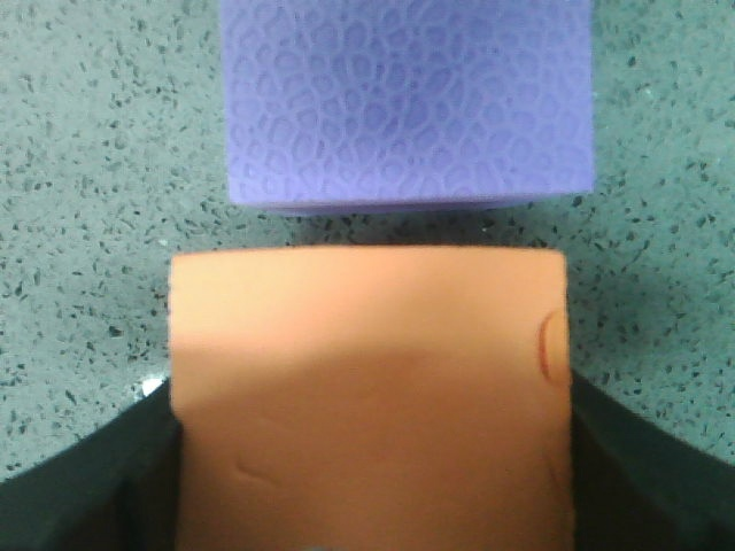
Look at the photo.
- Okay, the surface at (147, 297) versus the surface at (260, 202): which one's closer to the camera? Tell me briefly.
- The surface at (260, 202) is closer.
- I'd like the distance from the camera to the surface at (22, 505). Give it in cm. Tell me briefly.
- About 6.3 cm.
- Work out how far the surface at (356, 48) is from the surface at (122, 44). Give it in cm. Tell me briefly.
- That's roughly 9.1 cm.
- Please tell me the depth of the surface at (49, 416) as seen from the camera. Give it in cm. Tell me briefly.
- Roughly 15.5 cm from the viewpoint.
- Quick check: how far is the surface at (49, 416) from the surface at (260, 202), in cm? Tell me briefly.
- That's roughly 10.6 cm.
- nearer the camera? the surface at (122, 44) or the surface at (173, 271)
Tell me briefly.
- The nearer one is the surface at (173, 271).
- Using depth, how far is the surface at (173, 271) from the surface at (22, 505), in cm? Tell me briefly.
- ~3.5 cm
